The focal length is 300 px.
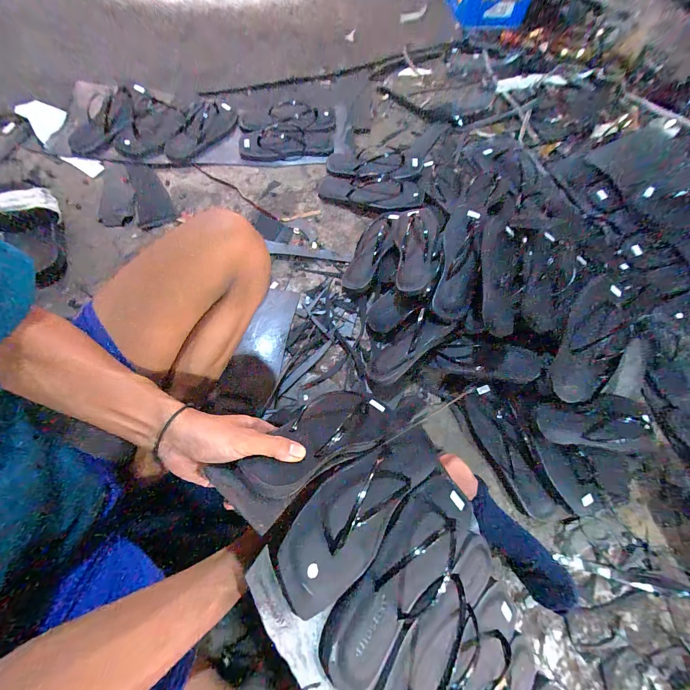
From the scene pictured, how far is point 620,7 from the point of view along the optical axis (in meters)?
1.007

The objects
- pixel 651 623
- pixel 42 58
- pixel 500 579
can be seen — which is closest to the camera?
pixel 500 579

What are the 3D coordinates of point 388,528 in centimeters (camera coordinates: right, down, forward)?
(5.2, 22.0, 35.4)

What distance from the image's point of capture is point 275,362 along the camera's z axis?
55.7 centimetres

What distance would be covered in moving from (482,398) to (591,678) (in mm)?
436

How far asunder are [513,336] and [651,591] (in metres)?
0.468

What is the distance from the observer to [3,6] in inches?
34.22

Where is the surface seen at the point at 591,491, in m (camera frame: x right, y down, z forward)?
(0.415, 0.246, 0.497)

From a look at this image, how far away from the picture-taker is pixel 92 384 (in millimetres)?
279

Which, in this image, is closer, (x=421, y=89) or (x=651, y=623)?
(x=651, y=623)

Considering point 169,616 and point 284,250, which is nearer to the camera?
point 169,616

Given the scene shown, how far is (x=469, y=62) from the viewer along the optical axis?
954mm

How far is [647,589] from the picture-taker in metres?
0.487

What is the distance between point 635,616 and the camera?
1.572 ft

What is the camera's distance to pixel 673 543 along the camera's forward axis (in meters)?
0.506

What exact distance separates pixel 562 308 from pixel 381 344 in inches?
12.98

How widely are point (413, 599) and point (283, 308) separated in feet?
1.638

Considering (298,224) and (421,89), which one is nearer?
(298,224)

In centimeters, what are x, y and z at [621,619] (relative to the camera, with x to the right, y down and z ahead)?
(44.6, 44.2, 47.6)

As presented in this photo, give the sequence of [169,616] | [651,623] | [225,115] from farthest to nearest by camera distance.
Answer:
[225,115], [651,623], [169,616]

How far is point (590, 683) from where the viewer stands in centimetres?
44.6

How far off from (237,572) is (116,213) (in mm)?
739

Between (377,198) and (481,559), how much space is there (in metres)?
0.740
